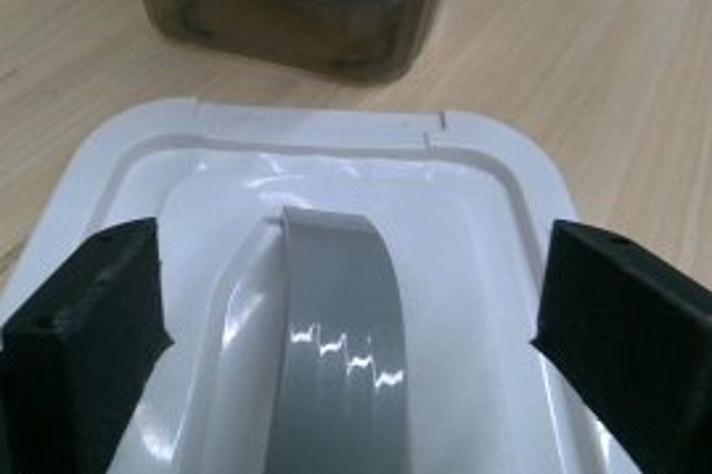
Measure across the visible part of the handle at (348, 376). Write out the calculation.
Real size ≈ 2.4 cm
Edge pixels: (281, 371), (402, 381)
Size in the image = √((402 - 281)² + (381 - 371)²) = 121 px
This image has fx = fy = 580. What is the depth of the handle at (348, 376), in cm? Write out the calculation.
Distance = focal length × real size / size in the image = 580 × 2.4 / 121 = 11.5 cm
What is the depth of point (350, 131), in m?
0.21
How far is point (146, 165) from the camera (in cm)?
20.2
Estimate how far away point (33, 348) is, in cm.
6.5
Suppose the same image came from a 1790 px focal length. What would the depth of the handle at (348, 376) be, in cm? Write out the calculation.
Distance = focal length × real size / size in the image = 1790 × 2.4 / 121 = 35.5 cm
